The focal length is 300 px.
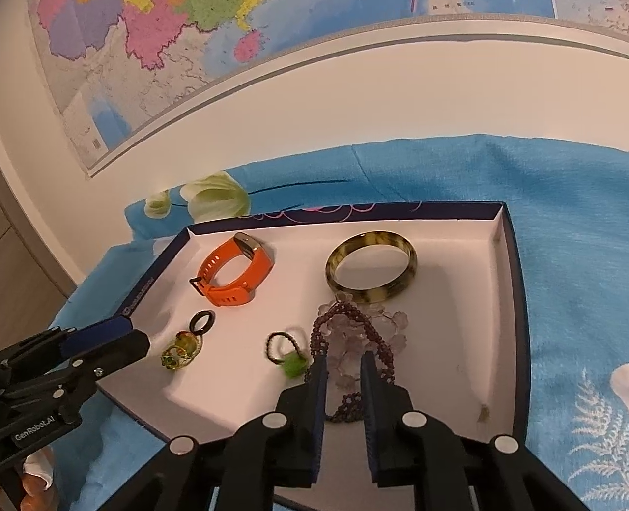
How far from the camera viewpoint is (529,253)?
16.0cm

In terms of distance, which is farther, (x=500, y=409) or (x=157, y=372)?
(x=157, y=372)

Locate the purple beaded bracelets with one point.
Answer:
[355, 338]

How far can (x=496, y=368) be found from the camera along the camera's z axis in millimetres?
118

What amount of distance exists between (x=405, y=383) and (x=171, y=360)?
162mm

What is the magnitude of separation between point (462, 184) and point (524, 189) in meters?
0.06

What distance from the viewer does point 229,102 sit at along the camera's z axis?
0.30 meters

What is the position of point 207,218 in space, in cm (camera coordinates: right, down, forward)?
(-14.9, -5.4, 40.0)

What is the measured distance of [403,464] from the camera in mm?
57

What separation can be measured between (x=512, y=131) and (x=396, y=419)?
0.25 meters

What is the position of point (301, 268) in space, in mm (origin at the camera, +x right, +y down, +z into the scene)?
(-10, 10, 225)

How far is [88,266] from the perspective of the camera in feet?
3.06

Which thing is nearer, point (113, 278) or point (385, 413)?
point (385, 413)

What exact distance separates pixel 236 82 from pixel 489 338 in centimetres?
32.4

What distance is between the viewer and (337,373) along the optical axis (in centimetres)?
14.6

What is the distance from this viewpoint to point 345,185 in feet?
0.93

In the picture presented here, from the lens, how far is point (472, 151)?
219 mm

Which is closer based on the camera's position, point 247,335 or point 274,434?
point 274,434
